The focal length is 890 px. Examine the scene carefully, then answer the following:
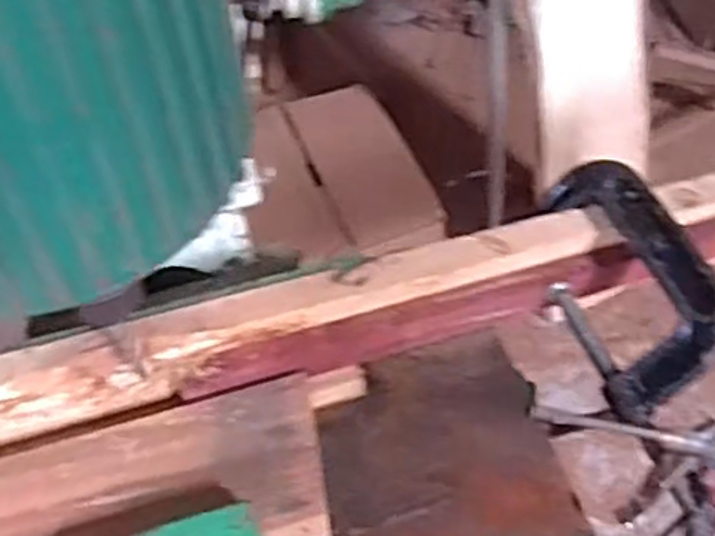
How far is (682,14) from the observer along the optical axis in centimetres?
217.8

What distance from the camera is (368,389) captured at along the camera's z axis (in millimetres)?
661

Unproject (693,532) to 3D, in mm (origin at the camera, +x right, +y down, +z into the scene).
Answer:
(221, 172, 590)

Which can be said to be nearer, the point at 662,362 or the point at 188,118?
the point at 188,118

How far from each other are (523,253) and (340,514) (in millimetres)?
218

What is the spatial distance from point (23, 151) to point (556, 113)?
4.055ft

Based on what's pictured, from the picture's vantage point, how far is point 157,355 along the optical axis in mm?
615

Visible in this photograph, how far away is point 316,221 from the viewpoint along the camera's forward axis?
5.476ft

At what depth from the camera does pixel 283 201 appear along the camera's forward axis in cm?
167.1

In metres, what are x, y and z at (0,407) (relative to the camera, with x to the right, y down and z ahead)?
(-0.226, 0.086, 0.605)

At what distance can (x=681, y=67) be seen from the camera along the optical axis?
2174 mm

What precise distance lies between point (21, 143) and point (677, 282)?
0.422m

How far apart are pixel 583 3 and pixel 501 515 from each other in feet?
3.290

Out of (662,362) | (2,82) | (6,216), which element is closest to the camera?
(2,82)

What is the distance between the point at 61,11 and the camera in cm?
30.4

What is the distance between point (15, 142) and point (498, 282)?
1.283 ft

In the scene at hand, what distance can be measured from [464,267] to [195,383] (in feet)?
0.655

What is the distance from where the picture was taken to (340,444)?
0.640m

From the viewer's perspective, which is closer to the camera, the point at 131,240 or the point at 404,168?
the point at 131,240

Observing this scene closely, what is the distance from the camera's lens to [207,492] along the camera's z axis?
0.581 metres

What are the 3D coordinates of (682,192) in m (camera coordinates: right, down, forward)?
(0.247, -0.057, 0.657)

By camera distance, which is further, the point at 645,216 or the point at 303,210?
the point at 303,210

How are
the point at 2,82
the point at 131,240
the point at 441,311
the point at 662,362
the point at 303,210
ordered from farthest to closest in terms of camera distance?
1. the point at 303,210
2. the point at 441,311
3. the point at 662,362
4. the point at 131,240
5. the point at 2,82
